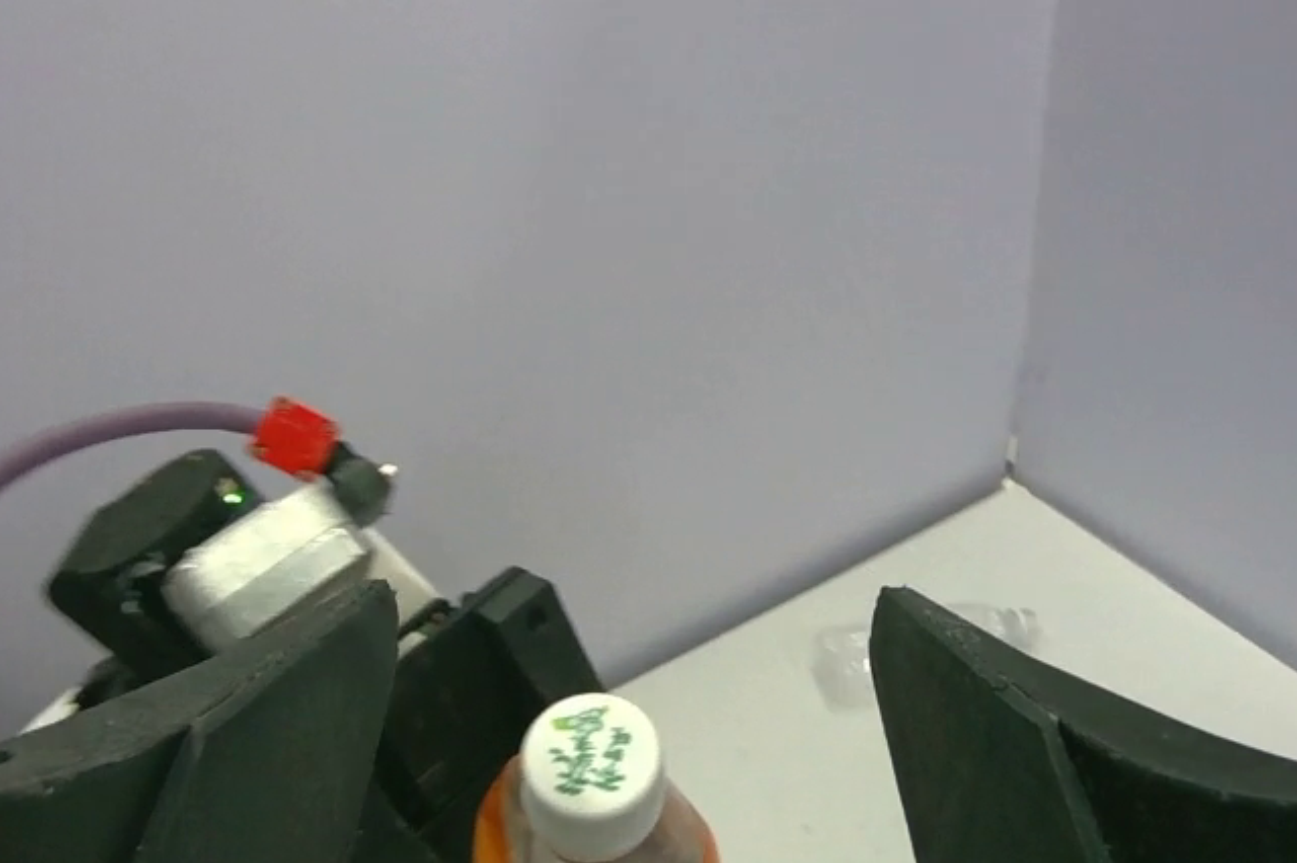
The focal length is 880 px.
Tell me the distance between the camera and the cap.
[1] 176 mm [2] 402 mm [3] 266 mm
1
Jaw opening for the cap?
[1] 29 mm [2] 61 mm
1
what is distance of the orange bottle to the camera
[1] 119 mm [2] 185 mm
2
